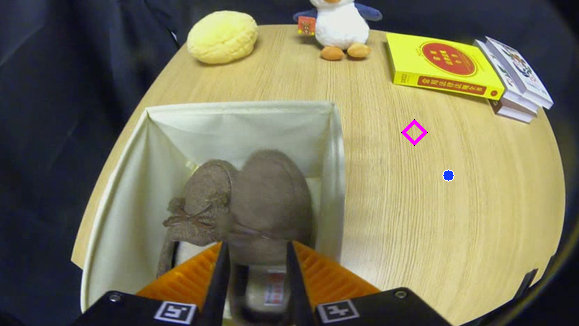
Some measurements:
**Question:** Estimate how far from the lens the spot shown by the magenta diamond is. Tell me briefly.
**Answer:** The spot shown by the magenta diamond sits about 14.3 inches away.

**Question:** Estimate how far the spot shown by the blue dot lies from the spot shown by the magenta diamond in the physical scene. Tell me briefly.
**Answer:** My estimate is 4.1 inches.

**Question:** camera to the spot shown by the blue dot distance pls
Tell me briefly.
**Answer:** 12.7 inches or so.

